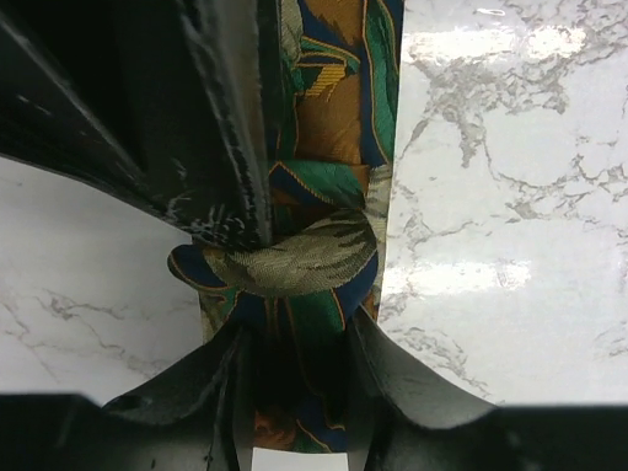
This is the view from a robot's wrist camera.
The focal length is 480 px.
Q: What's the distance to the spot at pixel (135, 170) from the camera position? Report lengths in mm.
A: 87 millimetres
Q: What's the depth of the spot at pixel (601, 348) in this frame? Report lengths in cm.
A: 17.9 centimetres
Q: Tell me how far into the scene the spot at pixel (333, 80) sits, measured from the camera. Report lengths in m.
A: 0.140 metres
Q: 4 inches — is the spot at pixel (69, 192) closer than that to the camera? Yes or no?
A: no
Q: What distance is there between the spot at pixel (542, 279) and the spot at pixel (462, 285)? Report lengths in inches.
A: 1.1 inches
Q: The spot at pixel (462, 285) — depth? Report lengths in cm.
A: 17.0 centimetres
